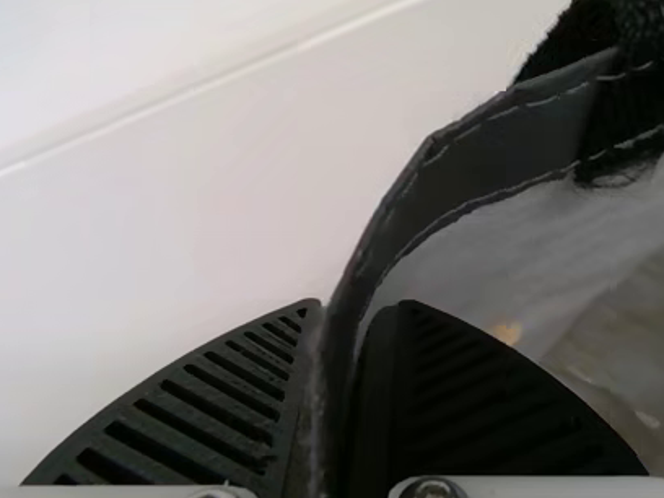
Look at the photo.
Query: Range to pixel <13, 91>?
A: 0.401 metres
B: 0.206 metres
Result: A
Query: If you measured straight from pixel <223, 12> to pixel <332, 34> with a ruler, what would you get?
A: 0.062 metres
B: 0.039 metres
C: 0.024 metres
D: 0.015 metres
Result: A
Query: Estimate depth: pixel <332, 34>.
A: 0.369 metres
B: 0.671 metres
C: 1.220 metres
Result: A
